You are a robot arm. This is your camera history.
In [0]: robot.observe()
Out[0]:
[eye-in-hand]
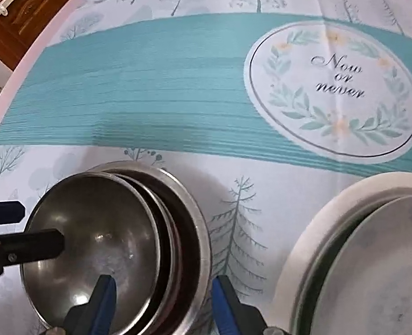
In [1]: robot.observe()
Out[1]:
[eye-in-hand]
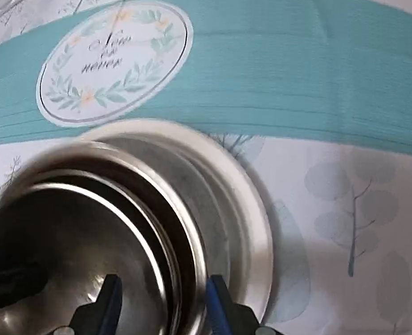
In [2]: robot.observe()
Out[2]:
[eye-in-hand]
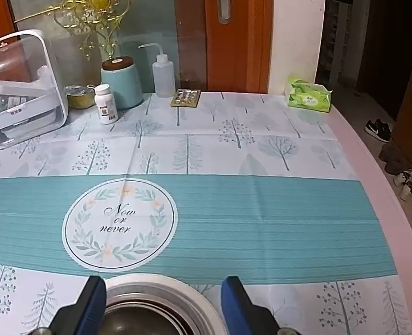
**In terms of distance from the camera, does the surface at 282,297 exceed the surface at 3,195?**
No.

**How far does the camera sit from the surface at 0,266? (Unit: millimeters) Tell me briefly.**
Approximately 346 millimeters.

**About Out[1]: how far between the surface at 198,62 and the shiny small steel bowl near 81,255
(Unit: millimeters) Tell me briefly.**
206 millimeters

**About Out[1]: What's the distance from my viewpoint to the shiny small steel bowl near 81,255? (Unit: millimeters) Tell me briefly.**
118 millimeters or so.

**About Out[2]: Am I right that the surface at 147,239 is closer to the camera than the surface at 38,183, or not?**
Yes.

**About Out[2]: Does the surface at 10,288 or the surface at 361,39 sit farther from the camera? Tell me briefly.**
The surface at 361,39.

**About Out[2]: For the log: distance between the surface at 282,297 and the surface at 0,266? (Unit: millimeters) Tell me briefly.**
Around 461 millimeters.

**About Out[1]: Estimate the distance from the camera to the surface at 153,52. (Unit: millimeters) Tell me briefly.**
268 millimeters from the camera.

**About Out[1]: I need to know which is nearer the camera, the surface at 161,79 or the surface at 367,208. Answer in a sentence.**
That's the surface at 367,208.

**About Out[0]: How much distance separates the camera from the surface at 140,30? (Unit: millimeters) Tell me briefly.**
Somewhere near 364 millimeters.

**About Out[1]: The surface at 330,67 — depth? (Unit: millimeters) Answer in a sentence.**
I'd say 230 millimeters.

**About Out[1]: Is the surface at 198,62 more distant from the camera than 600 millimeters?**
No.

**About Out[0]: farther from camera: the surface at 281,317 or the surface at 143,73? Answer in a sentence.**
The surface at 143,73 is further away.

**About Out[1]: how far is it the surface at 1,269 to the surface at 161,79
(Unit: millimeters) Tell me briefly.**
Just about 211 millimeters.

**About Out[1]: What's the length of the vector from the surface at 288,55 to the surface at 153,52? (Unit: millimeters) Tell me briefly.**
approx 135 millimeters

